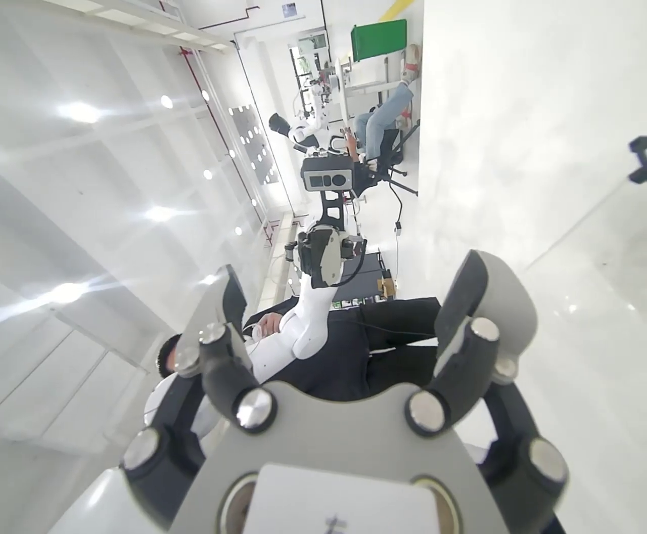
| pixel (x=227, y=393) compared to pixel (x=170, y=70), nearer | Pixel (x=227, y=393). |
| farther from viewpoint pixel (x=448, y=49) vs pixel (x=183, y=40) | Pixel (x=183, y=40). |
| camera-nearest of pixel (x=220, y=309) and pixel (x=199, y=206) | Pixel (x=220, y=309). |
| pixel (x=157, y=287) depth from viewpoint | 4.15 m. |
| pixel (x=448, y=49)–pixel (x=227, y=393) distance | 0.37 m. |
